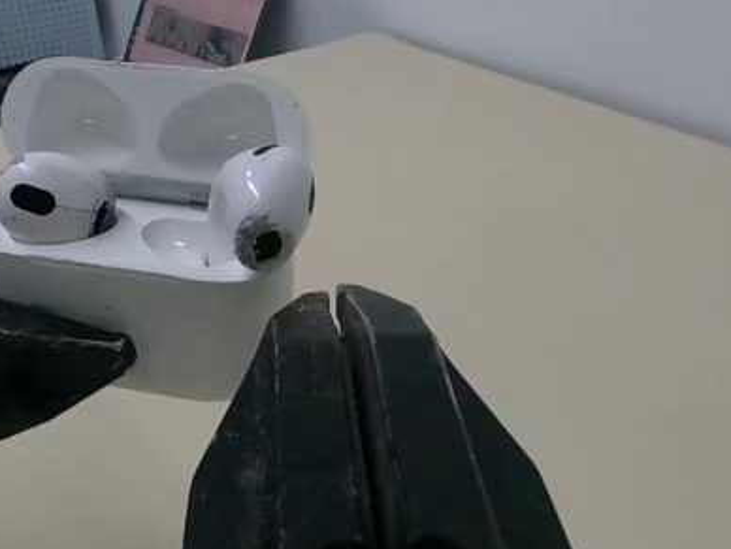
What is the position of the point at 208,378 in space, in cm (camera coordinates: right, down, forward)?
(-2.7, 1.8, 12.5)

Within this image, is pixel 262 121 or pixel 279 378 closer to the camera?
pixel 279 378

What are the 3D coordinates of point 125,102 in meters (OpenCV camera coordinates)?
(-0.042, -0.030, 0.124)

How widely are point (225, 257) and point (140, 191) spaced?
1.00 inches

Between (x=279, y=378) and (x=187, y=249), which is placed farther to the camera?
(x=187, y=249)

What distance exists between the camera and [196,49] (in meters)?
0.98

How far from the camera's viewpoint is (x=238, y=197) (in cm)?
11.4

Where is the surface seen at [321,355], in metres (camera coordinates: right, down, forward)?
(-0.005, 0.008, 0.075)

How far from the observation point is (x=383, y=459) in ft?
0.21

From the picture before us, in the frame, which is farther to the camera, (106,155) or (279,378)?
(106,155)

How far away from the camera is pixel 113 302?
0.391 feet

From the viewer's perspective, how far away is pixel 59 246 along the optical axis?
0.12m

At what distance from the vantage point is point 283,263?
11.9 cm

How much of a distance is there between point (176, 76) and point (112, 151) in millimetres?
18

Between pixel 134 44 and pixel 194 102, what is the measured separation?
40.75 inches

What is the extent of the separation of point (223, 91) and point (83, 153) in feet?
0.09

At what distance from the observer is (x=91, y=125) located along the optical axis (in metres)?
0.12

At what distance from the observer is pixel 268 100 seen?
0.12 metres

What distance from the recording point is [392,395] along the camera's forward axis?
0.07 meters

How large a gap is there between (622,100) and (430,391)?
2.312 feet
